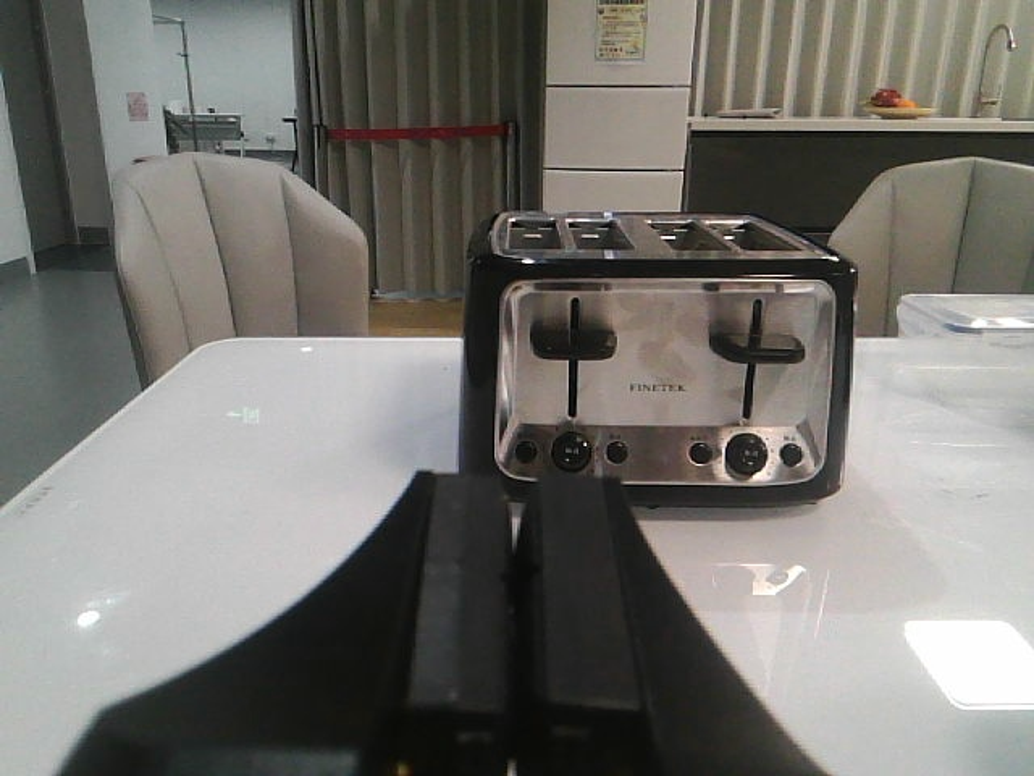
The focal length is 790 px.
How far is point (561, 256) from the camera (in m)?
0.502
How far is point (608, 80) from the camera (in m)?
3.216
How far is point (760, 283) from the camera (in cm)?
49.0
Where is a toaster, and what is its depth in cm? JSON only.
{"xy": [658, 351], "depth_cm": 50.7}
